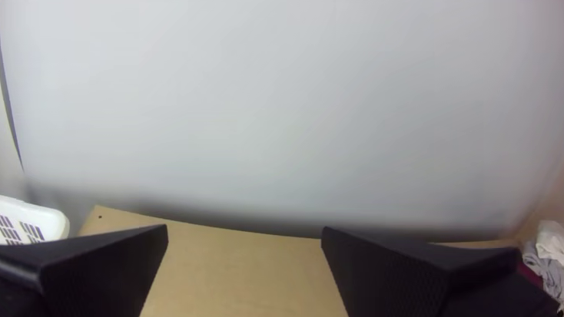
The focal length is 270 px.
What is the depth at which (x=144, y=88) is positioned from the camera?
425 millimetres

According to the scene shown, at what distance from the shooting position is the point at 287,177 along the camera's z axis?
542 mm

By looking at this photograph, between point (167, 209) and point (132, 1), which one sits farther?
point (167, 209)

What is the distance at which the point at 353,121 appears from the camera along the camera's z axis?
0.487m

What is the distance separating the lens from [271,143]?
50.0cm

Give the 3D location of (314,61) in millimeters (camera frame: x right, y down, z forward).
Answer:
(58, -163, 425)

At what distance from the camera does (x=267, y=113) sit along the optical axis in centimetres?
46.9

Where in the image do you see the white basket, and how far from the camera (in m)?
(58, 226), 0.313 m

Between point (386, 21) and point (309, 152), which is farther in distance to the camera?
point (309, 152)

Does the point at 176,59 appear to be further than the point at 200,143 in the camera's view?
No

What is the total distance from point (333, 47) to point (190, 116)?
28.2 centimetres

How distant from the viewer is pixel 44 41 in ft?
1.113

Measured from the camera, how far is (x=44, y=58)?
0.358 metres

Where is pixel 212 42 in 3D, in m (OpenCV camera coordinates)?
(-0.109, -0.193, 0.397)

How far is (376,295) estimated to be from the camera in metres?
0.070

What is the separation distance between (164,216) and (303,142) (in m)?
0.368

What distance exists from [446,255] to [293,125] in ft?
1.430

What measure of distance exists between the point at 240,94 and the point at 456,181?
1.891 feet
